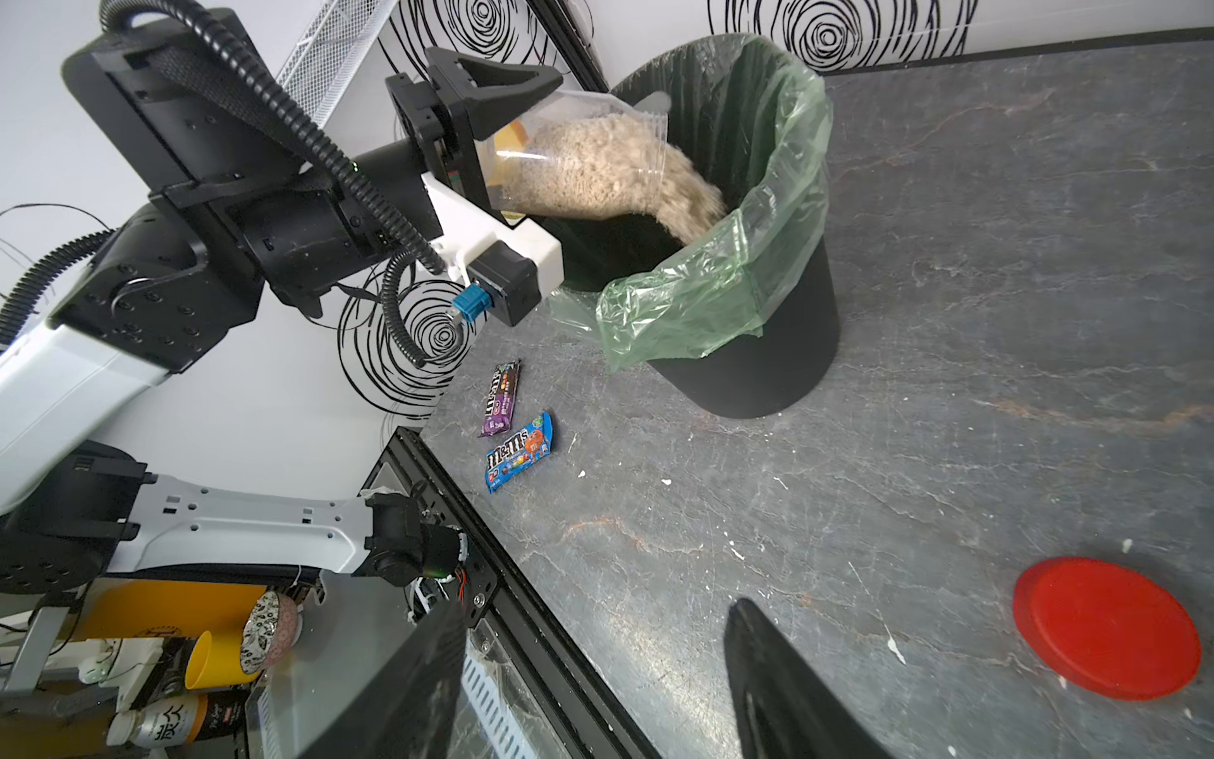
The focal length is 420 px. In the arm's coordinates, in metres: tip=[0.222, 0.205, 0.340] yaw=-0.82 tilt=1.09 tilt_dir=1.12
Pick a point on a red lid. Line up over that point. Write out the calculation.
Red lid: pixel (1094, 639)
Spot straight below the gripper: (833, 634)
Error right in the picture ~ 0.139 m
Error up in the picture ~ -0.001 m
Picture right, in the arm's axes = (cos(yaw), sin(yaw)) = (cos(-0.82), sin(-0.82)) = (0.682, -0.731)
Picture up, in the arm's axes = (-sin(yaw), cos(yaw)) = (0.731, 0.682)
Move = error right * picture right + error up * picture up = 0.139 * (0.682, -0.731) + (-0.001) * (0.731, 0.682) = (0.094, -0.102) m
New position = tip + move = (0.222, 0.205) + (0.094, -0.102) = (0.316, 0.103) m
Distance to move = sqrt(0.094**2 + (-0.102)**2) = 0.139 m
Lined up to begin with (within 0.02 m)? 0.139 >= 0.02, so no
